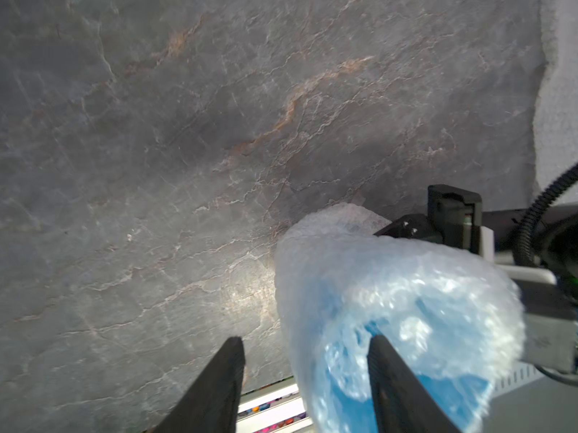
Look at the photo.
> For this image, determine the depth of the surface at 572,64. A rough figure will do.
27 centimeters
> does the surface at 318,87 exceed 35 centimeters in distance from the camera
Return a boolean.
false
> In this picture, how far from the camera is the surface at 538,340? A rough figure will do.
11 centimeters
